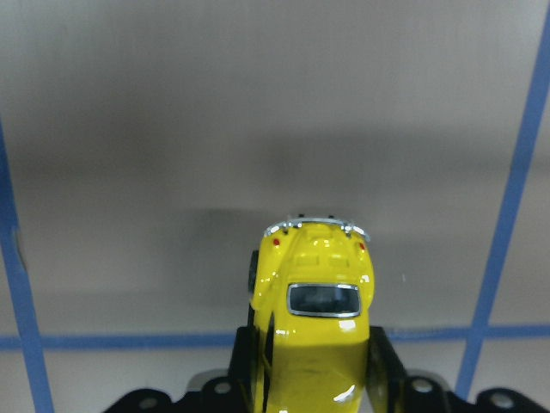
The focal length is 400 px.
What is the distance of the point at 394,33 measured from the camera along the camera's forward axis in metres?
0.171

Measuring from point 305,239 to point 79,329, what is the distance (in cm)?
15.0

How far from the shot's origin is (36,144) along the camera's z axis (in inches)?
6.97

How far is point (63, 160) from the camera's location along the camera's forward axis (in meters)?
0.181

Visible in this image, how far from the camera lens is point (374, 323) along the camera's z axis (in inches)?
9.29

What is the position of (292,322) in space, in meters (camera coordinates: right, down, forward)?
(0.005, 0.039, 0.132)

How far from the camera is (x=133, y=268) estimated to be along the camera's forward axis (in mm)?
206

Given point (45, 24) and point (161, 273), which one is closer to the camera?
point (45, 24)

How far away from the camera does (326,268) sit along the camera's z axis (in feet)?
0.464

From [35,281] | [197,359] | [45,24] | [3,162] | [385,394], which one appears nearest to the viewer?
[385,394]

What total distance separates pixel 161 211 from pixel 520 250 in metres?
0.197

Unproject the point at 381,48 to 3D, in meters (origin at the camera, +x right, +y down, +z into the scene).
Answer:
(0.044, -0.068, 0.173)

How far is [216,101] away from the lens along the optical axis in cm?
17.6

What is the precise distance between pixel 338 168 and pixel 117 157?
104 millimetres

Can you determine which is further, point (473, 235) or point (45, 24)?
point (473, 235)

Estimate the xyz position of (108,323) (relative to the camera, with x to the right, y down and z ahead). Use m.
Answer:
(-0.094, 0.065, 0.219)

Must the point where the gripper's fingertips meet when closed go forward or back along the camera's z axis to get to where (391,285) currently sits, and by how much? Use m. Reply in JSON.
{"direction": "forward", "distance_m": 0.063}

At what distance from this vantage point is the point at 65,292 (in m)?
0.209

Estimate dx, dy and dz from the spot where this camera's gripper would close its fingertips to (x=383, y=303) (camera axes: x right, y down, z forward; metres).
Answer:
(0.048, -0.002, 0.068)

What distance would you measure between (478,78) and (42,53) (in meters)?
0.190

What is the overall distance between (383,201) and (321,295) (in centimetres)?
8.4

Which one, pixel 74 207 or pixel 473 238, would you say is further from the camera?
pixel 473 238

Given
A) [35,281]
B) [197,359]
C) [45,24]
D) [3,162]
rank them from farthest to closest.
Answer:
[197,359] > [35,281] > [3,162] > [45,24]

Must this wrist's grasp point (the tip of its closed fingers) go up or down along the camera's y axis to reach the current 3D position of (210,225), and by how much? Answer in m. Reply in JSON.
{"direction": "up", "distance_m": 0.048}

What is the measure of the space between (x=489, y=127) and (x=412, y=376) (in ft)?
0.432

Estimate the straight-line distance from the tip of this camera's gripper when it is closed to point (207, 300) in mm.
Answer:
78

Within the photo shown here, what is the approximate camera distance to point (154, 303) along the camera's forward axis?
8.51 inches
